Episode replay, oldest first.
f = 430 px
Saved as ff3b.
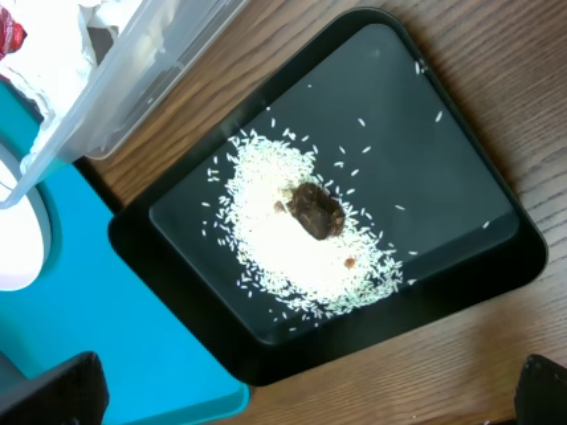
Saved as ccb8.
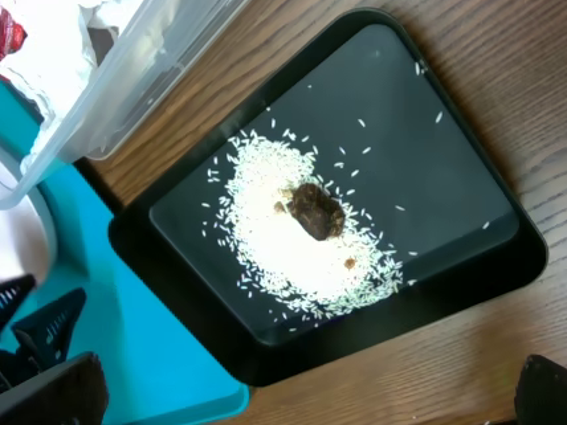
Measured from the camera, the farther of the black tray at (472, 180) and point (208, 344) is point (208, 344).
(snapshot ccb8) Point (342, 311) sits 13.7 in from the camera.
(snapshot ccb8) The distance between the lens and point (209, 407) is 18.1 in.
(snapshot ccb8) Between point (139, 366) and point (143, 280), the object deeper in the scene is point (139, 366).
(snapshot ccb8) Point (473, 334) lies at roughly 12.6 in from the camera.
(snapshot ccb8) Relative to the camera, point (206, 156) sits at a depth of 12.8 in.
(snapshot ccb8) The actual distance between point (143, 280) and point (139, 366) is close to 6.8 in.
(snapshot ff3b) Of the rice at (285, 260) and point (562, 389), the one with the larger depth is the rice at (285, 260).
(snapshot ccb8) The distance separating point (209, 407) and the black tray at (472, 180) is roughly 14.2 in.
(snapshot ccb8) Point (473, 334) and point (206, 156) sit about 9.6 in from each other.
